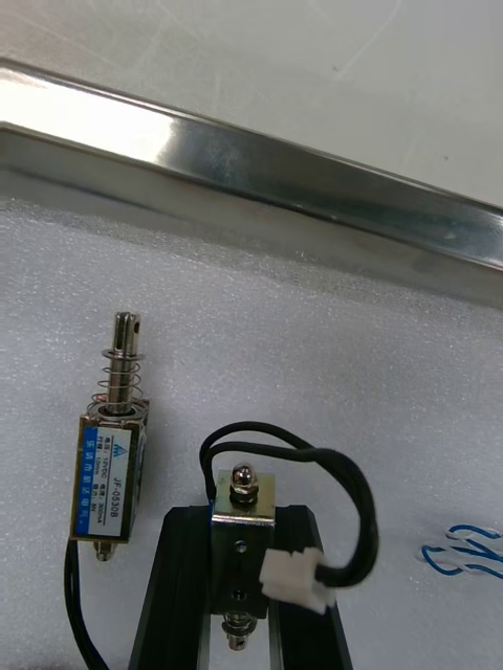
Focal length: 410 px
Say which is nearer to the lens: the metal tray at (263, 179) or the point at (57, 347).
the metal tray at (263, 179)
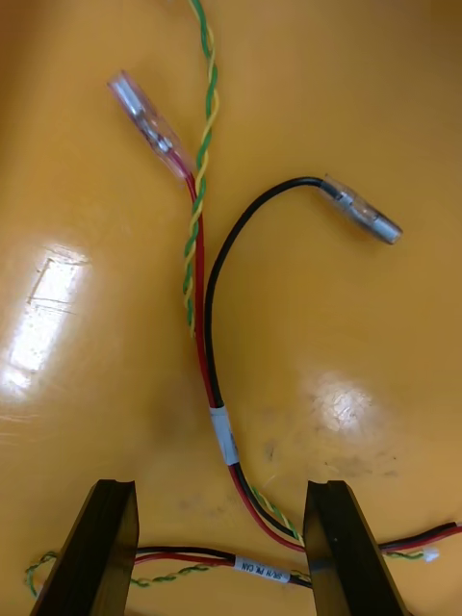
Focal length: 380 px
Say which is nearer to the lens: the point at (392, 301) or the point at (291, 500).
the point at (392, 301)
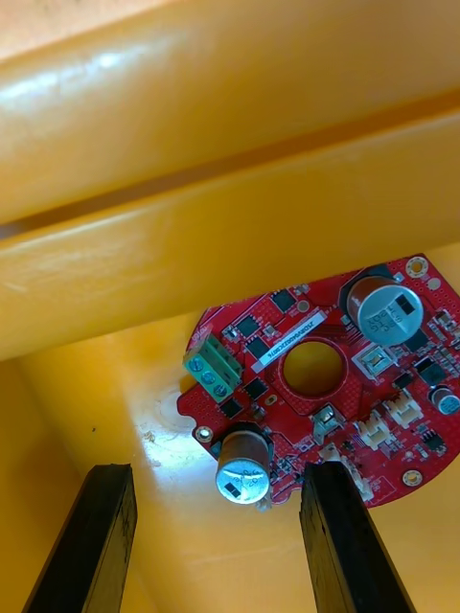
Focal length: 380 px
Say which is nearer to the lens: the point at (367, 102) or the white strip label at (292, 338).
the point at (367, 102)
